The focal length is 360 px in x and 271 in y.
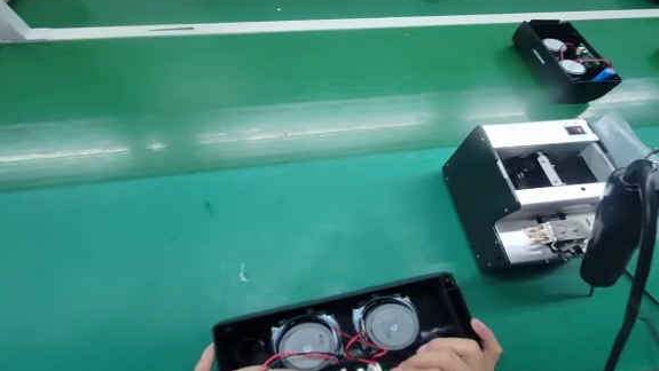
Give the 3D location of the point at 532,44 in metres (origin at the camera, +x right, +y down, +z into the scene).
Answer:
(0.372, -0.343, 0.603)

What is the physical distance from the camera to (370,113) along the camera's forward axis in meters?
0.560

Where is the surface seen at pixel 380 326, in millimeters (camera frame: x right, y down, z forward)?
(49, 173, 346)

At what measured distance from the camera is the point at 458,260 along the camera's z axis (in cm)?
42.7

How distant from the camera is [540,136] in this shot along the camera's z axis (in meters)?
0.354

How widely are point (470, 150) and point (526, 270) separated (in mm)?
203

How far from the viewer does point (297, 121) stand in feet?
1.834

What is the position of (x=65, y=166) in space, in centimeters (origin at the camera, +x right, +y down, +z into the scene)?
(-35.3, -3.7, 52.2)

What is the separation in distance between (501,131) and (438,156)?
15.6cm

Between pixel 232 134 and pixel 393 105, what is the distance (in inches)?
10.29

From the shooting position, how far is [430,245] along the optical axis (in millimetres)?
437

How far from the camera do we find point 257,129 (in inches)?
21.84

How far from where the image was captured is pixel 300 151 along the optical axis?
519mm

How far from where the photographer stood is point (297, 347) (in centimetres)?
34.0

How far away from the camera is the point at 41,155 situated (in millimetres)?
535
